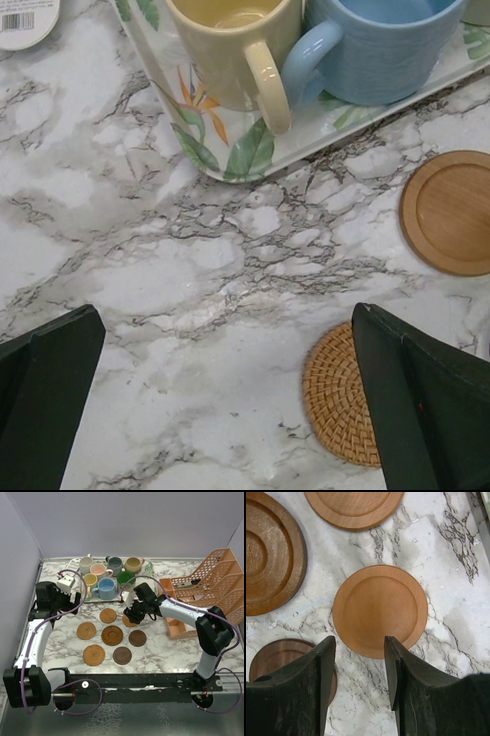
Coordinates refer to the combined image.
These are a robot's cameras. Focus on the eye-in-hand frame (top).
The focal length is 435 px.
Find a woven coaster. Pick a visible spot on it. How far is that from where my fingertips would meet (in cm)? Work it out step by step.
Where the fingertips would meet: pixel (226, 314), depth ≈ 14.9 cm
Woven coaster: pixel (337, 396), depth ≈ 29.3 cm
Ahead = object depth - fingertip depth = 29.3 - 14.9 = 14.4 cm
Right of the fingertips ≈ 6.9 cm
Down from the fingertips ≈ 7.4 cm
Straight-line distance = √(ahead² + right² + down²) = √(14.4² + 6.9² + 7.4²) = 17.6 cm
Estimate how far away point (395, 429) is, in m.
0.110
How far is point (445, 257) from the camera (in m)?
0.298
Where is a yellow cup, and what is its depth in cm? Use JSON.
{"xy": [232, 38], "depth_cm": 23.9}
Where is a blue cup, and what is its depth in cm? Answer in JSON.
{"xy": [387, 38], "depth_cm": 24.3}
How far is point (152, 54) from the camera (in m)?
0.337
